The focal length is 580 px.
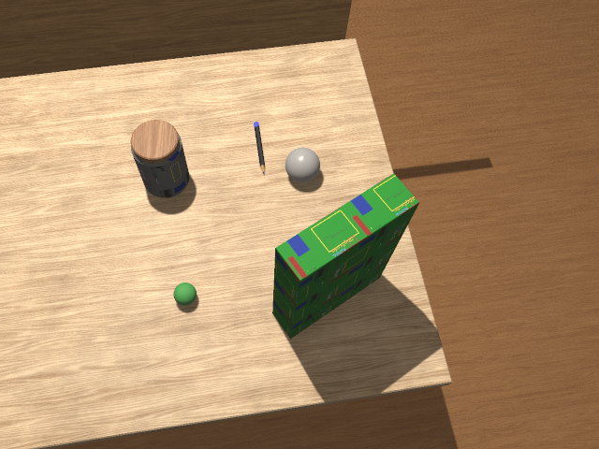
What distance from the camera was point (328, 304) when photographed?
0.96m

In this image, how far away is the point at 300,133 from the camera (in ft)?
3.85

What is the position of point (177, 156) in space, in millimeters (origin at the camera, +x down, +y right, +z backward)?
(-118, -213, -998)

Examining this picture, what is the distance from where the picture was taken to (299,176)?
3.545 ft

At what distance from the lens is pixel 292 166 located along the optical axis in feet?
3.53

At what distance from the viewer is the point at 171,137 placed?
0.99m

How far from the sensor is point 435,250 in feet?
6.56

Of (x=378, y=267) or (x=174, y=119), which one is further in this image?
(x=174, y=119)

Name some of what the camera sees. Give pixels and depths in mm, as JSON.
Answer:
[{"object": "box", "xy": [339, 254], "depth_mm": 742}, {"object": "jar", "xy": [160, 158], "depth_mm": 972}, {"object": "ball", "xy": [184, 294], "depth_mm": 977}]

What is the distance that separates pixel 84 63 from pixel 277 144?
539mm

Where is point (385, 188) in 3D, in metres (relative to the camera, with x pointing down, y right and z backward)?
(-0.049, 0.115, -0.786)

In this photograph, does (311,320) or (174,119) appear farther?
(174,119)

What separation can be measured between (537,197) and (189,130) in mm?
1431

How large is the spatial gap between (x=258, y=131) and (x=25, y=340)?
579mm

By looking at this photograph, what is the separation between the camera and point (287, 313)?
2.945 feet

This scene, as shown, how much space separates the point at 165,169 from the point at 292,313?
34.7 cm

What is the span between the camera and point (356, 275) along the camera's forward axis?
905mm
